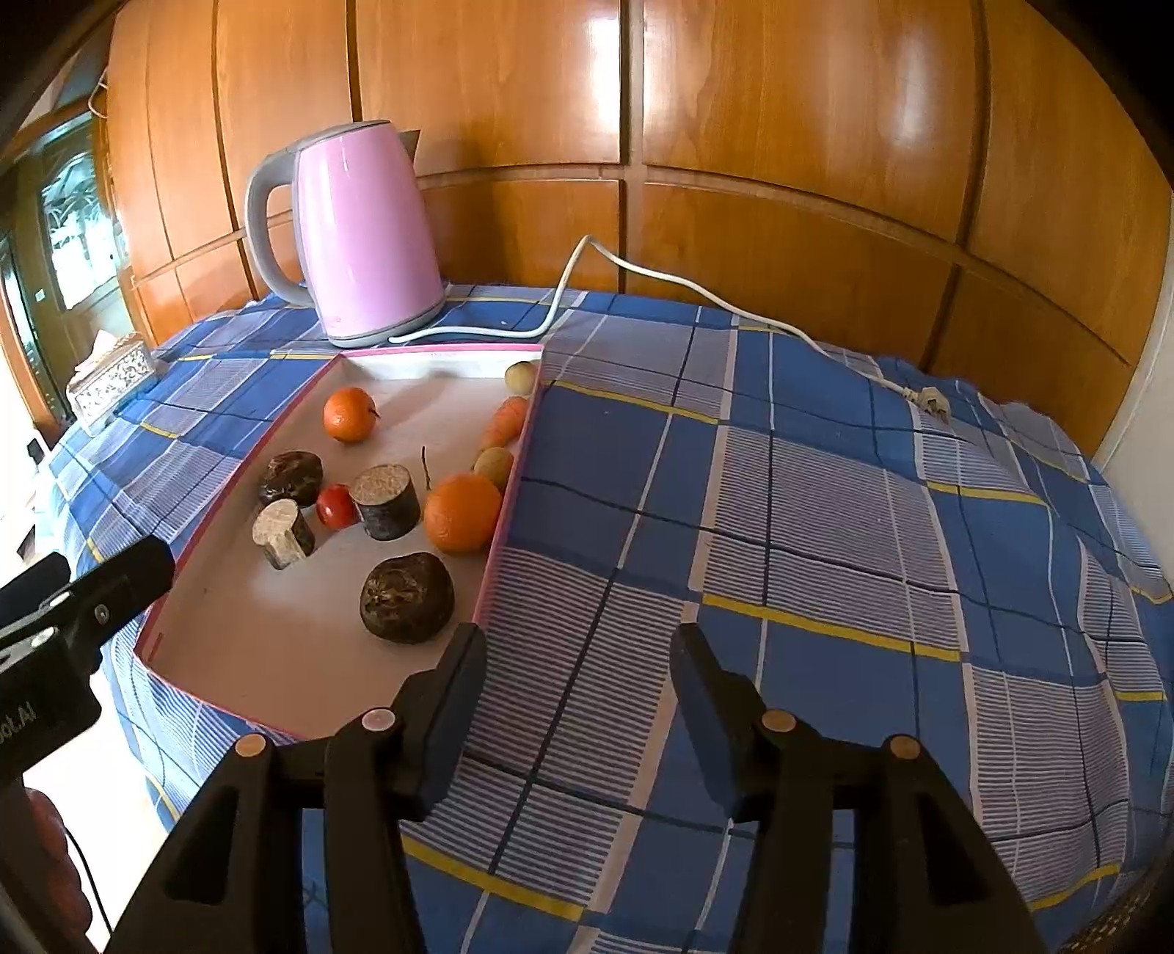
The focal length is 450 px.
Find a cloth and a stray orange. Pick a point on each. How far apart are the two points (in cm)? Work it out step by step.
Cloth: at (955, 584), depth ≈ 20.9 cm
Stray orange: at (462, 508), depth ≈ 20.3 cm
Offset in the image plane ≈ 29.7 cm
Depth offset = 20.9 - 20.3 = 0.6 cm
Straight-line distance = sqrt(offset in the image plane^2 + depth offset^2) = sqrt(29.7^2 + 0.6^2) = 29.7 cm
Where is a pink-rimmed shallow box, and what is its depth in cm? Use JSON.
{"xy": [275, 647], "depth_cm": 18.1}
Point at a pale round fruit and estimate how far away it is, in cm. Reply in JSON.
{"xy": [519, 376], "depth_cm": 31.6}
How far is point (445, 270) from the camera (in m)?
0.54
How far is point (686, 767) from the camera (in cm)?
15.3
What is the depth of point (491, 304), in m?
0.46
